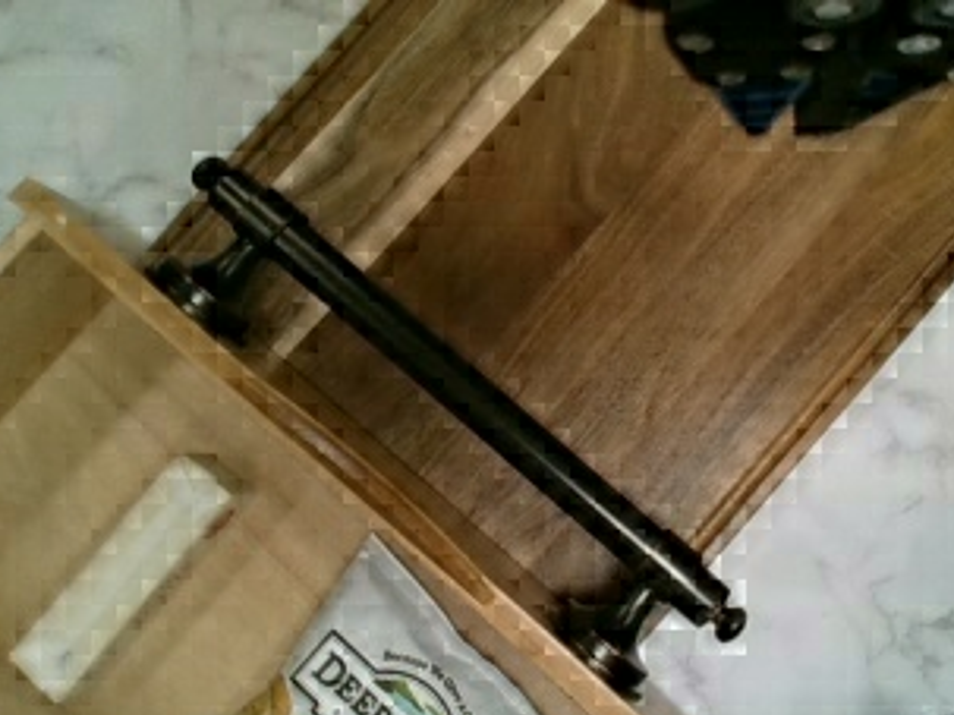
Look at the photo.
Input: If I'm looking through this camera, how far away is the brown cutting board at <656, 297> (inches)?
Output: That's 19in.
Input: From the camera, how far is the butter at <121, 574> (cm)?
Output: The camera is 43cm from the butter at <121, 574>.
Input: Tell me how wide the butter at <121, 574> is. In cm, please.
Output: I'd say 3cm.
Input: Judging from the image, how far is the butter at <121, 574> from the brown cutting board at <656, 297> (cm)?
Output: 27cm
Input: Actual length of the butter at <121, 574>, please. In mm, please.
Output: Roughly 118mm.
